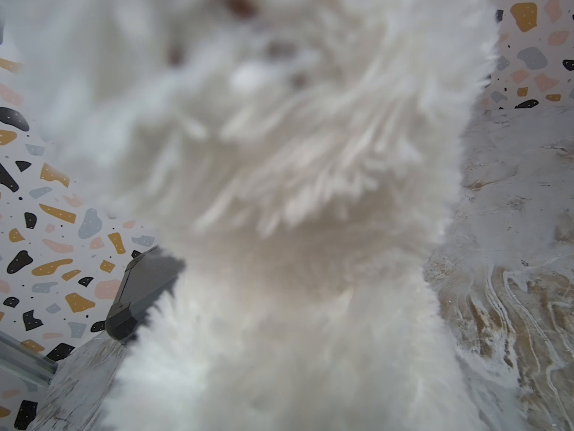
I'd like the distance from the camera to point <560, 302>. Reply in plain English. In this image, the depth of point <560, 302> is roughly 8.7 in.
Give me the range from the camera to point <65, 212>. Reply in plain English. From where the picture was taken, point <65, 212> is about 21.8 in away.
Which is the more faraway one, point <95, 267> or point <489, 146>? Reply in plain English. For point <95, 267> versus point <489, 146>, the deeper object is point <95, 267>.
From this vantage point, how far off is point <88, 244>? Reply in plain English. The estimated depth of point <88, 244> from the camera is 22.9 in.
